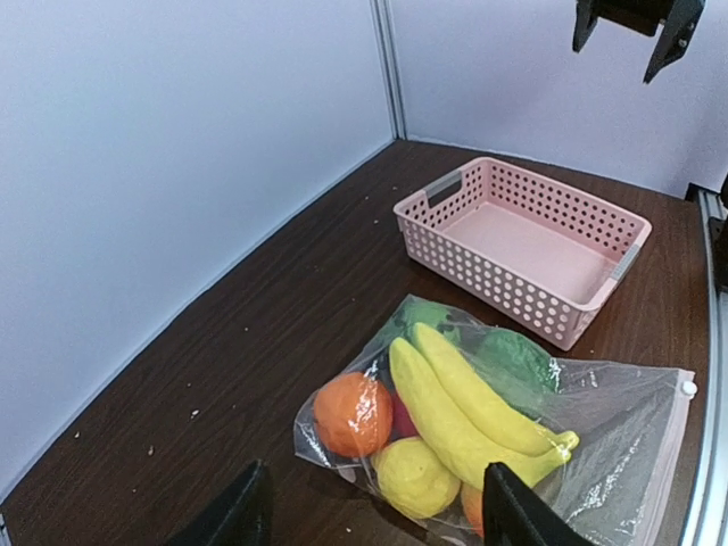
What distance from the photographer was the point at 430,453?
271 millimetres

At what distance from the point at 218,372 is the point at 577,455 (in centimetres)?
42.3

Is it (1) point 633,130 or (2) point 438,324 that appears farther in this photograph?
(1) point 633,130

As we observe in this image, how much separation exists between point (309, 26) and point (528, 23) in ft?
1.390

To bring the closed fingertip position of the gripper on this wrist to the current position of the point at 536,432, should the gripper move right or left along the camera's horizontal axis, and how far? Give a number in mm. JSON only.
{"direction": "right", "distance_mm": 116}

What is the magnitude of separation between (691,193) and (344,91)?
766mm

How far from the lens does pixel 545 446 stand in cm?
22.7

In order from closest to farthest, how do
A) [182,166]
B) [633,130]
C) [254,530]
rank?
[254,530] → [182,166] → [633,130]

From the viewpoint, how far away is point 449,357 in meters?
0.299

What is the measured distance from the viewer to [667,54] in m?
0.197

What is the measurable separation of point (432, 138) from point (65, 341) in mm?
875

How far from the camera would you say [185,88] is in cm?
47.4

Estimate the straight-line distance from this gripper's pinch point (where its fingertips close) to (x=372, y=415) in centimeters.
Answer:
20.8

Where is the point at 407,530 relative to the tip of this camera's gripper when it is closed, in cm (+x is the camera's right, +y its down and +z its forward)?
(2.9, 16.5, 19.8)

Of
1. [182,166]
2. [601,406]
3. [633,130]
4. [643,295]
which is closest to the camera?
[601,406]

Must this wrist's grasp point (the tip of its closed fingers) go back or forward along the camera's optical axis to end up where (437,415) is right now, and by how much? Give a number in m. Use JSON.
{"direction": "forward", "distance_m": 0.177}

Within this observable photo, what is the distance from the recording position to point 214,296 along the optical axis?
0.572m

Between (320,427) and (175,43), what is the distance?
54.7cm

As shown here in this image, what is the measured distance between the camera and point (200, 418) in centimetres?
41.0

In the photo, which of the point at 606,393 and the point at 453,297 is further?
the point at 453,297

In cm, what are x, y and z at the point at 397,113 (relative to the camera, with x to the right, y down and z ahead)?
(5.9, -42.7, 88.6)

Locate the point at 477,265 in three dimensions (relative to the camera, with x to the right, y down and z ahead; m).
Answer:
(0.119, -0.022, 0.430)

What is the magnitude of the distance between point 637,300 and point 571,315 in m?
0.166

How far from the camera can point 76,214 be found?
1.317 ft

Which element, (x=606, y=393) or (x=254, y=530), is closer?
(x=254, y=530)

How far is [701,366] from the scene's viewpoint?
1.088ft

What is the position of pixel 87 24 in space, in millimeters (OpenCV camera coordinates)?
(-371, -337, 318)
